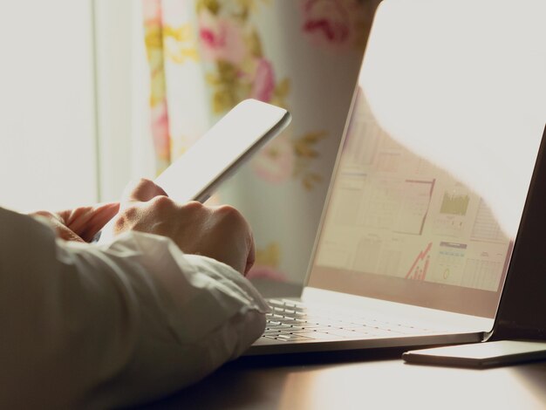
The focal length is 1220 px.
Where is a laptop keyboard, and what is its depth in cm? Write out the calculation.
Location: (326, 324)
Endpoints: (267, 319), (438, 331)
Size in the image = sqrt((438 - 267)^2 + (331 - 319)^2) = 171 px
Real size: about 14.0 cm
Distance = focal length * real size / size in the image = 1220 * 14.0 / 171 = 99.9 cm
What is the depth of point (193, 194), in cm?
107.7
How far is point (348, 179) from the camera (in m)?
1.299
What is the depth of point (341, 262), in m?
1.269
